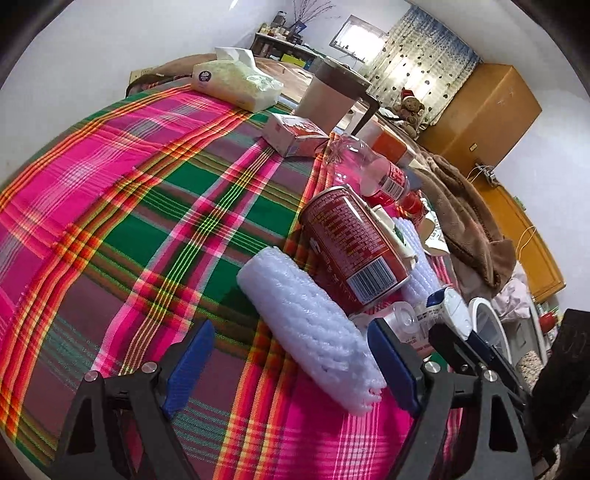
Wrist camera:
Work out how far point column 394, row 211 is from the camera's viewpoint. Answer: 30.8 centimeters
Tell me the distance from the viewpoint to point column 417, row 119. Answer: 194.1 centimeters
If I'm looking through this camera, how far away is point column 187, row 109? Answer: 22.7 centimeters
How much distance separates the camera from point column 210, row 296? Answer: 12.5 centimeters
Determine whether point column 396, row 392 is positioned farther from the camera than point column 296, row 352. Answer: No
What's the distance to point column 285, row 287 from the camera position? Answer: 11.6 centimeters
